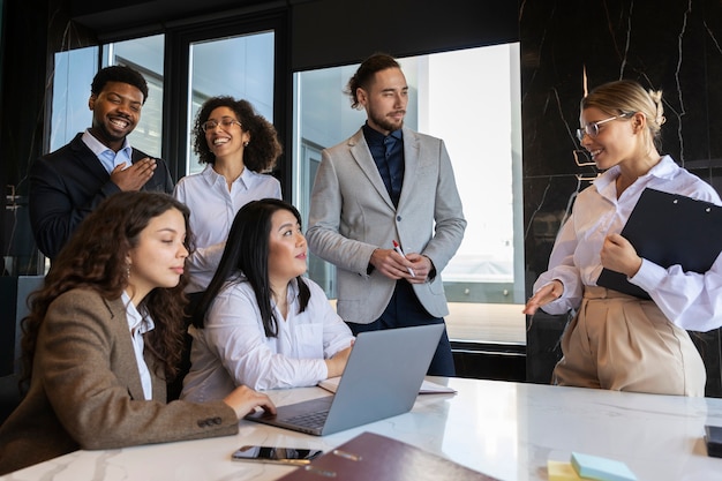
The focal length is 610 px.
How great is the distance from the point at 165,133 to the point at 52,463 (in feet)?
12.5

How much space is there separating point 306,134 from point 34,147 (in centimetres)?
197

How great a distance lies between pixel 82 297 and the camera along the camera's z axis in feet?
3.89

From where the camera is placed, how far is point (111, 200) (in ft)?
4.88

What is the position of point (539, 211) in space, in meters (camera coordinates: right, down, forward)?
(0.93, -0.15, 3.14)

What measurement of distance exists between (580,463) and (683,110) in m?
2.61

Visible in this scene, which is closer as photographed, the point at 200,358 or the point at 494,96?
the point at 200,358

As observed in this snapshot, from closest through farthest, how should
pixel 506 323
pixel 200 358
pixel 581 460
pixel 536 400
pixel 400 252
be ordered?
pixel 581 460
pixel 536 400
pixel 200 358
pixel 400 252
pixel 506 323

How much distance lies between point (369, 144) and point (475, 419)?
1377 millimetres

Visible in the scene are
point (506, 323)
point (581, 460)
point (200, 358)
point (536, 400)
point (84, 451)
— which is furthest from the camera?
point (506, 323)

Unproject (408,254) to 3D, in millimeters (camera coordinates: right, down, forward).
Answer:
(160, 46, 2029)

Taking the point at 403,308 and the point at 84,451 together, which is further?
the point at 403,308

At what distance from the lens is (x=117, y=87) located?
249 centimetres

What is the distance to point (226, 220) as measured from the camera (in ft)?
7.64

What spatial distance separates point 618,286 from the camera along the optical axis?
5.20 feet

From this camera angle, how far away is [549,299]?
1719 millimetres

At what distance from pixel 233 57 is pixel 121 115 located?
2055mm

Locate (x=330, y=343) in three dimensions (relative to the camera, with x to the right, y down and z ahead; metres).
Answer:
(-0.09, 0.31, 1.81)

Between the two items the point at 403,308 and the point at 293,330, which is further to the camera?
the point at 403,308

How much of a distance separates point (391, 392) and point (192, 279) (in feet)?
4.13

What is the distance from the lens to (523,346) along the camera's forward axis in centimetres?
346

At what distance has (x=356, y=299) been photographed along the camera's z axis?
212 cm

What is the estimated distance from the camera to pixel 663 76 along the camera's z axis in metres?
2.93
